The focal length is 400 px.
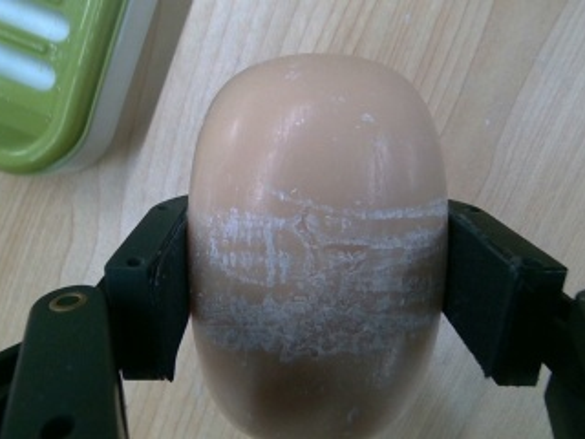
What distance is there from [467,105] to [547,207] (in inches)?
1.94

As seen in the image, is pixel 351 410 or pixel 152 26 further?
pixel 152 26

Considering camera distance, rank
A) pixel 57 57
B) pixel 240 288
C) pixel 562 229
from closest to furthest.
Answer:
pixel 240 288 → pixel 57 57 → pixel 562 229

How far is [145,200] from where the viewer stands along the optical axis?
0.147m

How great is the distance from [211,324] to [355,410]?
0.107 ft

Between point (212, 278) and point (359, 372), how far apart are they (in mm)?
32

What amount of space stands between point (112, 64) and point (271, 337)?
3.67 inches

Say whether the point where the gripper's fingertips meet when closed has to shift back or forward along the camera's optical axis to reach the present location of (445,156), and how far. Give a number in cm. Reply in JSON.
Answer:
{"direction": "forward", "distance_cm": 3.7}

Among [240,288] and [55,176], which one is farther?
[55,176]

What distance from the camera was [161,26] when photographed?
13.9 centimetres

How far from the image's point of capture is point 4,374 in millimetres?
61

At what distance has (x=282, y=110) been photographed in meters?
0.067

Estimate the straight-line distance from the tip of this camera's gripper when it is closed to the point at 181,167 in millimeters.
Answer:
60

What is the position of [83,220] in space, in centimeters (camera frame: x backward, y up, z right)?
(-14.8, 0.0, -8.0)

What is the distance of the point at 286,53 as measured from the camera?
0.141 metres

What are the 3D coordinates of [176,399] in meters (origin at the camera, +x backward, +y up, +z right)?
(-0.164, -0.076, -0.049)

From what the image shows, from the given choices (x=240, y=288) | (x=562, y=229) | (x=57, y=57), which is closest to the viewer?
(x=240, y=288)

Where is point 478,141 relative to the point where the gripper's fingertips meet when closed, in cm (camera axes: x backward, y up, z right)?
(-3.6, 3.0, 6.3)

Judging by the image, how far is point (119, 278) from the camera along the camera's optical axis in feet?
0.205

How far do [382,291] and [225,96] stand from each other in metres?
0.045

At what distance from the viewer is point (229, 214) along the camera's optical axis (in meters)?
0.067

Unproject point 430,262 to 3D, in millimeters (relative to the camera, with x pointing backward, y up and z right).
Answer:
(-74, -8, 25)

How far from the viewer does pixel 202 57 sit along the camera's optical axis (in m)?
0.140

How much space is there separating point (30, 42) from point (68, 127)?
48mm

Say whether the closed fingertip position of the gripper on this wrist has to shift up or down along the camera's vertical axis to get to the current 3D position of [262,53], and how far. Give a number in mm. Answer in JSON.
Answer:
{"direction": "up", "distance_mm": 61}

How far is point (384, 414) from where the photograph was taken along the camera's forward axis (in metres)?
0.081

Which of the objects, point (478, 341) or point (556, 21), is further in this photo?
point (556, 21)
